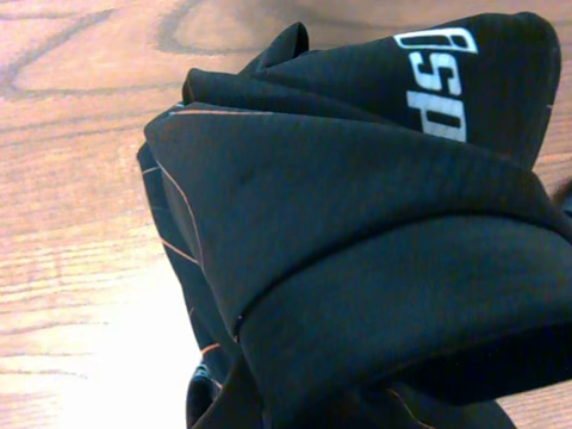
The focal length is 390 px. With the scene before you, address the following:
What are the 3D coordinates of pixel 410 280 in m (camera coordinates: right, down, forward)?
(0.024, 0.013, 0.073)

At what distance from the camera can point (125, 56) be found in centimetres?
29.5

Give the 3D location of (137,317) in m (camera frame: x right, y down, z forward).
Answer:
(-0.117, 0.081, 0.304)

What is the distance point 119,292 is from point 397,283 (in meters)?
0.280

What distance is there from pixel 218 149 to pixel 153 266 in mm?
213

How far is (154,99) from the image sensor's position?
0.296 metres

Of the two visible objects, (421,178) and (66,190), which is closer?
(421,178)

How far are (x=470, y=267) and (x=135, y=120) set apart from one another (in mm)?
282

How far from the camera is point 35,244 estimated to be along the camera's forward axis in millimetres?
304

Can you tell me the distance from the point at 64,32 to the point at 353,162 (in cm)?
30.5

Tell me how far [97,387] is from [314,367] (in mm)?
306

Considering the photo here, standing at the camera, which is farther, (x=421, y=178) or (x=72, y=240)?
(x=72, y=240)

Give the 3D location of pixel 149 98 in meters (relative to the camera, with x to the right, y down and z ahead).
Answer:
(-0.105, -0.089, 0.296)

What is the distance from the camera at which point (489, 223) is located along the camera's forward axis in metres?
0.080

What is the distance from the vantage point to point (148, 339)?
0.304m

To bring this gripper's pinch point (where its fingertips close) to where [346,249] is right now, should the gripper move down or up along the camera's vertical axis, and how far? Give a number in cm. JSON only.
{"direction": "up", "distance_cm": 2.7}

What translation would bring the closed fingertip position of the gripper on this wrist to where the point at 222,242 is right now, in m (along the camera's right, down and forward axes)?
(-0.016, -0.027, 0.004)

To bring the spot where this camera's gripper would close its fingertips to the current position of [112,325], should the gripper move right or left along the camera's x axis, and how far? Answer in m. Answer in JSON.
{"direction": "left", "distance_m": 0.137}

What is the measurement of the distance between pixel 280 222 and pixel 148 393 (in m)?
0.279

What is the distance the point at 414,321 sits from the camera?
0.069 m

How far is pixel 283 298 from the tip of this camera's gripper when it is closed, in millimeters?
22

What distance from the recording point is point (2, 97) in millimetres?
300

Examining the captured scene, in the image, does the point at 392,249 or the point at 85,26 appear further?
the point at 85,26

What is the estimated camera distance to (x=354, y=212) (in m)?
0.083

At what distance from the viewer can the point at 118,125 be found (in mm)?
298
